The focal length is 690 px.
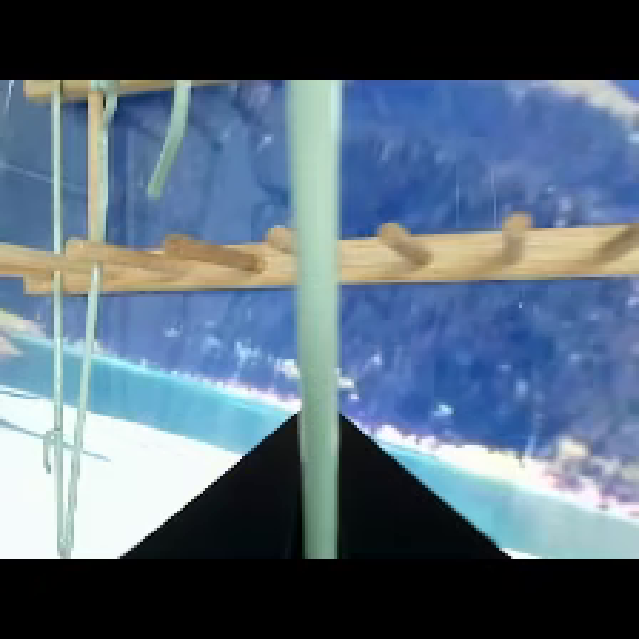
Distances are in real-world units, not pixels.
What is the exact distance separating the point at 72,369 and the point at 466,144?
0.23 meters

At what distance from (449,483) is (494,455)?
0.080ft

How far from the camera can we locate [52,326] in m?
0.37

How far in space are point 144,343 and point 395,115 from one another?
0.17m

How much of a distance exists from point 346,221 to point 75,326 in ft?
0.52

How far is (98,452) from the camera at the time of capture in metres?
0.36

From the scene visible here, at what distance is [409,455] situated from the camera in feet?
1.04

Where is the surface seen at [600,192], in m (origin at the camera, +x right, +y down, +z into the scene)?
(0.128, -0.058, 0.290)

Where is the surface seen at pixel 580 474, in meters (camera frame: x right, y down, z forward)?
(0.120, 0.062, 0.292)

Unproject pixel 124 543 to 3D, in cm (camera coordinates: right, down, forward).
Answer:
(-9.2, 11.2, 36.0)

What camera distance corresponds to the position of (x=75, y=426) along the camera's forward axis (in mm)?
369

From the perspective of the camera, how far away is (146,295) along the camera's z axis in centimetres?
35.7

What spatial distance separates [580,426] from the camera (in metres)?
0.29

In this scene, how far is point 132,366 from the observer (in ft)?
1.18

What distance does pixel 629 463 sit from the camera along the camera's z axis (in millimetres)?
286

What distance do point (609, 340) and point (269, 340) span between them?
153 millimetres

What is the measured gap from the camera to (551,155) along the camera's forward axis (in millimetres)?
296

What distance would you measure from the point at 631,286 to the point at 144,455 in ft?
0.81
